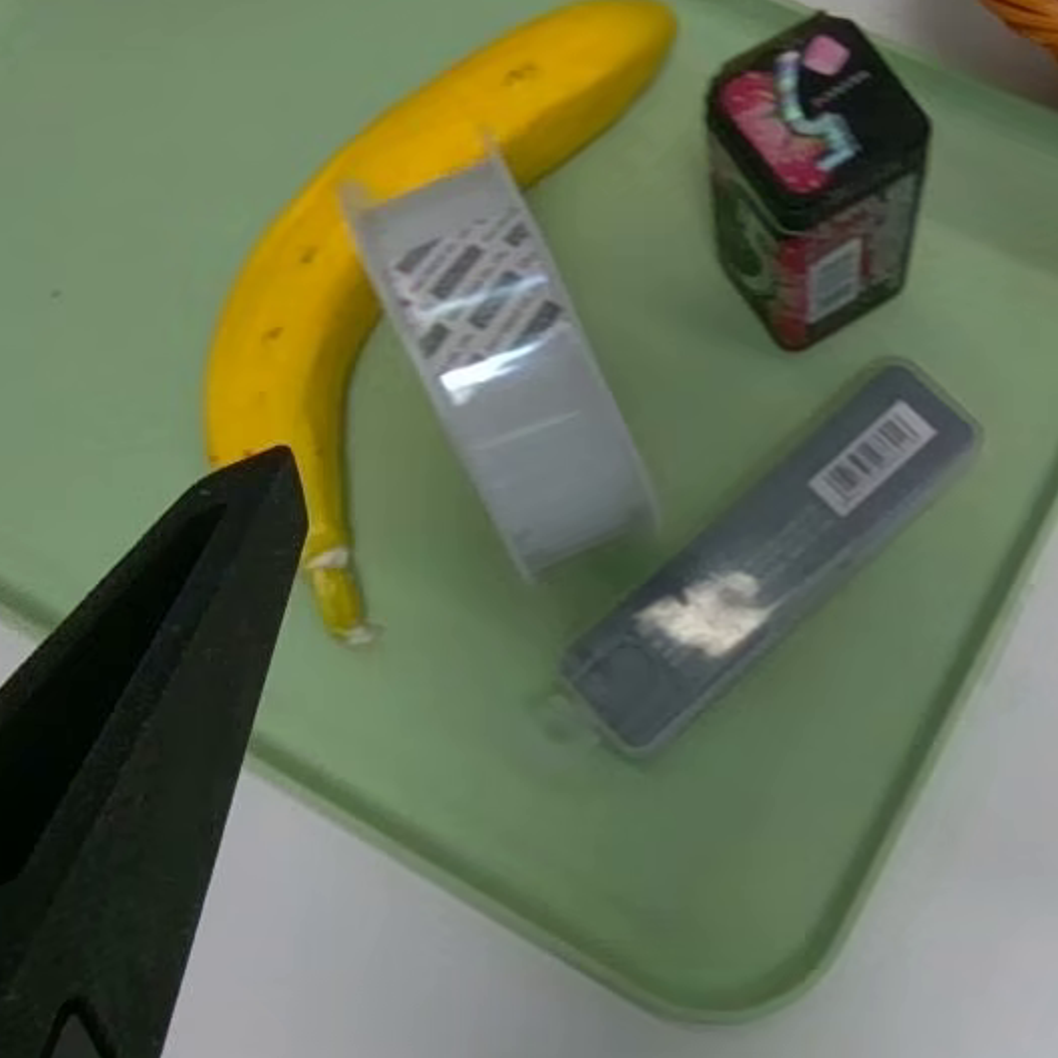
- Looking at this picture, how long is the tape roll? [meters]
- 0.088 m, roughly.
- 0.08 m wide hole, the tape roll pass or not
Return a boolean.
- True
- Does a 0.02 m opening suffice to grasp the grey case across its width? Return a boolean.
- False
- Say how far the tape roll at (506, 354) is from the grey case at (775, 559). [meters]
- It's about 0.100 m.
- Estimate the real-world distance between the banana at (290, 328) and the tin at (820, 175). [meters]
- Estimated: 0.145 m.
- How long is the grey case, as best you can tell? [meters]
- I'd put the grey case at 0.126 m.
